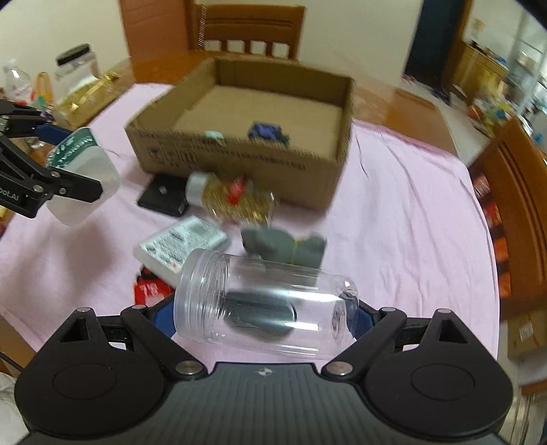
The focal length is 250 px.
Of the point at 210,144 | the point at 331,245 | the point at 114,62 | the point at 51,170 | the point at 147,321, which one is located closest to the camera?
the point at 147,321

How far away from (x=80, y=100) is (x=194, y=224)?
406 mm

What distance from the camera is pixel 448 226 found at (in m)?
0.275

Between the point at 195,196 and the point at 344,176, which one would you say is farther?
the point at 344,176

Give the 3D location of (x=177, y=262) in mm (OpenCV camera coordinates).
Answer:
(-72, 22, 200)

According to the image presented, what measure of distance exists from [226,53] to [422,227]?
64.1 centimetres

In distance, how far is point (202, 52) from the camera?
1.873 feet

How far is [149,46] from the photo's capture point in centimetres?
134.8

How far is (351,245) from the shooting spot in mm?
261

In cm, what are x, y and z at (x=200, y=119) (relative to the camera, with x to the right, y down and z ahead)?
(-9.7, -17.5, 35.0)

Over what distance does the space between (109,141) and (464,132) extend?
2.969m

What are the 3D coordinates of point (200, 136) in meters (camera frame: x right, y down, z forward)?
(-0.063, -0.098, 0.233)

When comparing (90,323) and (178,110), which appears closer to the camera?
(90,323)

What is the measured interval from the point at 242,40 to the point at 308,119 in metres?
0.636

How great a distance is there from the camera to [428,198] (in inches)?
11.74

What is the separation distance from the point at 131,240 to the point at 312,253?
194 millimetres

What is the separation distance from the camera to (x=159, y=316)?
0.332ft

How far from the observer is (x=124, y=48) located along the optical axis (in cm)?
107.9

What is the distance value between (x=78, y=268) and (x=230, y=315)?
23.1cm

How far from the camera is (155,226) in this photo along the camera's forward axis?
0.875 feet

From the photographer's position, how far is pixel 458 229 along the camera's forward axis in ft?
0.894

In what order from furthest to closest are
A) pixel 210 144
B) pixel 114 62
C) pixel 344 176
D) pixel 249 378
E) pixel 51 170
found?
pixel 114 62
pixel 344 176
pixel 210 144
pixel 51 170
pixel 249 378

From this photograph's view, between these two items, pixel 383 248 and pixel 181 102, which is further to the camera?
pixel 181 102
